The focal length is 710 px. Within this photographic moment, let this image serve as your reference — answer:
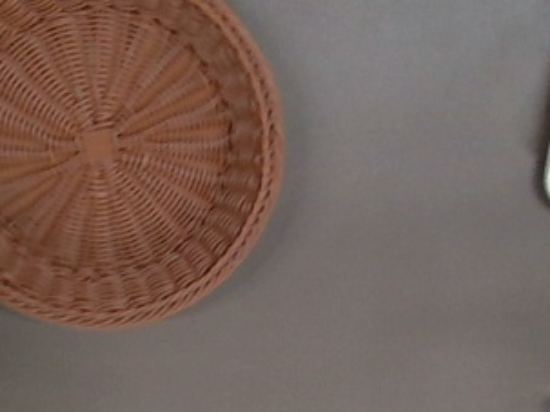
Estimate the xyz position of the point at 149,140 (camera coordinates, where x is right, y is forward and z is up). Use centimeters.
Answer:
(-10.5, 58.4, 5.4)

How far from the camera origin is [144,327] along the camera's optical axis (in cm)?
62.5

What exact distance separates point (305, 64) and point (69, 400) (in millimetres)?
367

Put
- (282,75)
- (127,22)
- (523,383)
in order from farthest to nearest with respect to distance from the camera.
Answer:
(523,383)
(282,75)
(127,22)

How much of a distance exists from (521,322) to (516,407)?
86mm

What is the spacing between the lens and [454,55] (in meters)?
0.627

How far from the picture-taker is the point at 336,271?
0.646 meters

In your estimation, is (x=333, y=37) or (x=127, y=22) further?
(x=333, y=37)

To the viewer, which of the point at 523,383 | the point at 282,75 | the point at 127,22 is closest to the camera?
the point at 127,22

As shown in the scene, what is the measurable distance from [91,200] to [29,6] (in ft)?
0.534

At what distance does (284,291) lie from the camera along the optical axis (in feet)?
2.102

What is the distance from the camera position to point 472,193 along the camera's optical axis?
65.2 centimetres

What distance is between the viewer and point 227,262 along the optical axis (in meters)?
0.568

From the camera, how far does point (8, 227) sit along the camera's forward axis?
0.574 meters

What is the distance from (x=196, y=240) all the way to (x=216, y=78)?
0.134 m

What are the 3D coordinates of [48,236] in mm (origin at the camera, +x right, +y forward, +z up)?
(-194, 582, -26)

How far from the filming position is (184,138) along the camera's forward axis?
58.8 cm

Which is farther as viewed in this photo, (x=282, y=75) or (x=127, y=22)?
(x=282, y=75)

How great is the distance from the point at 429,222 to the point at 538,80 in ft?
0.483

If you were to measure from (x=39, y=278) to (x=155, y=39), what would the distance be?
22.0 centimetres

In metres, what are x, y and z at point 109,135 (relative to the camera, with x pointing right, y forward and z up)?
(-0.138, 0.579, 0.059)

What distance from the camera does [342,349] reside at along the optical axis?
0.661 meters

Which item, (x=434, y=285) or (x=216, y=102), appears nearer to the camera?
(x=216, y=102)
